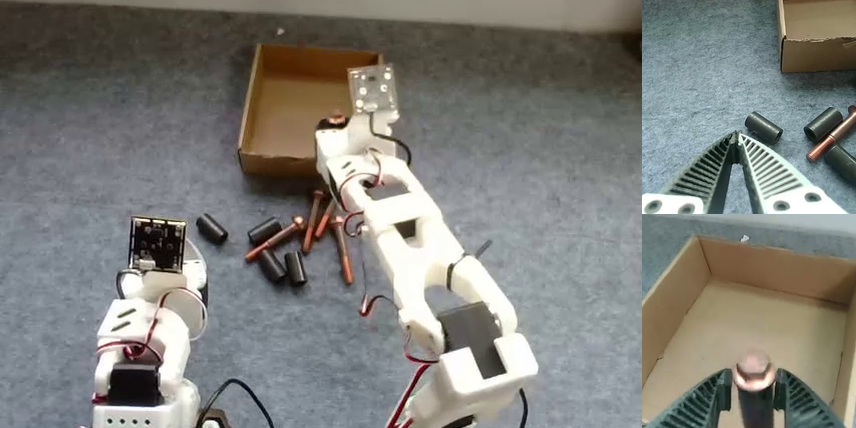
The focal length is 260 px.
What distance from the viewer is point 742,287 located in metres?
0.255

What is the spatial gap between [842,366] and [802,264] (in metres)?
0.086

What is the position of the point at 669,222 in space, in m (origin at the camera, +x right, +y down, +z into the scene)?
(-0.103, -0.127, 0.342)

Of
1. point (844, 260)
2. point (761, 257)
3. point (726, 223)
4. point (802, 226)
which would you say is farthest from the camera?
point (726, 223)

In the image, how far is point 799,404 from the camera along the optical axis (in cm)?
9.6

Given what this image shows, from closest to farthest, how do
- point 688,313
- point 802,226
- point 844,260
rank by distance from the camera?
point 844,260 < point 688,313 < point 802,226

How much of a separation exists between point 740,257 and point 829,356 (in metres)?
0.112

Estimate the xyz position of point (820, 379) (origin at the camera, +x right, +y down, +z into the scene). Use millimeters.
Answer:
(53, 44, 193)

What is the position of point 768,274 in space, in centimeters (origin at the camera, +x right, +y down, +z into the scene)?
(1.8, -4.2, 23.2)

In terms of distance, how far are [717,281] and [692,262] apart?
40mm

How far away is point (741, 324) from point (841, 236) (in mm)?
160

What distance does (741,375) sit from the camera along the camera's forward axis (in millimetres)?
104

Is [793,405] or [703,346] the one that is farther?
[703,346]

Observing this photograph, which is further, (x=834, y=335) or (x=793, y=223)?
(x=793, y=223)

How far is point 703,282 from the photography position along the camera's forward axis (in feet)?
0.834

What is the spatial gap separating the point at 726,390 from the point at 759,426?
2.9 centimetres

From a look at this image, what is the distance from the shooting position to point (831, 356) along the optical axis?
203mm

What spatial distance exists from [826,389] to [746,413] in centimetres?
9.1

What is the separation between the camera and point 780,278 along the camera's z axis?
0.232 m

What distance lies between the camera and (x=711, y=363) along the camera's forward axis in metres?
0.211

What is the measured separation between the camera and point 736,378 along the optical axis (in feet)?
0.345

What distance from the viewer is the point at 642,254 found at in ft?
1.011

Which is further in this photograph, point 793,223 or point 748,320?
point 793,223
